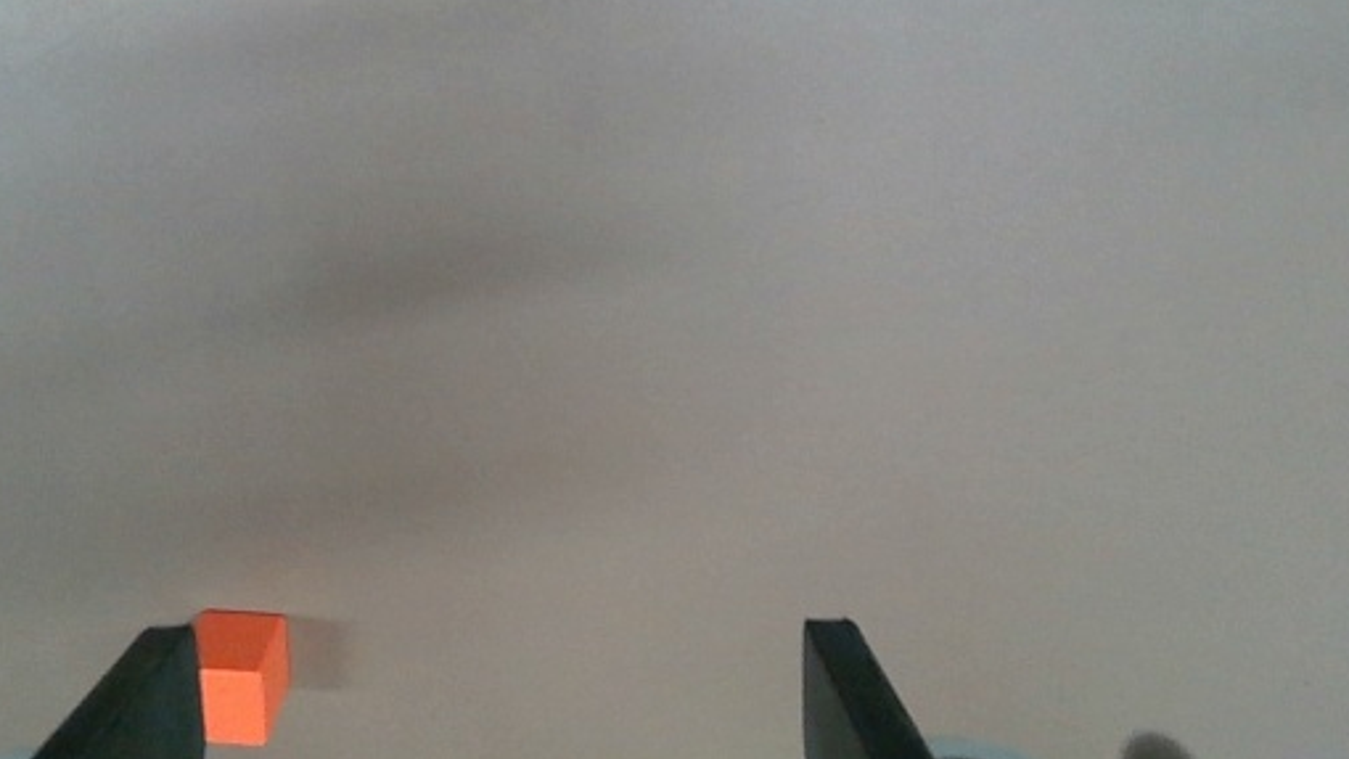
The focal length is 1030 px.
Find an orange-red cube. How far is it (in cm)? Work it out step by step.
Pixel: (242, 643)
Edge pixels: (240, 612), (240, 744)
Span in the image = 744 − 612 = 132 px
Actual span ≈ 6.9 cm
Depth = focal length × actual span ÷ span in the image = 1030 × 6.9 ÷ 132 = 53.8 cm
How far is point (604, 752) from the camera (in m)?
0.613
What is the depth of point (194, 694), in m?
0.147
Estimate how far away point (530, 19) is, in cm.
47.0
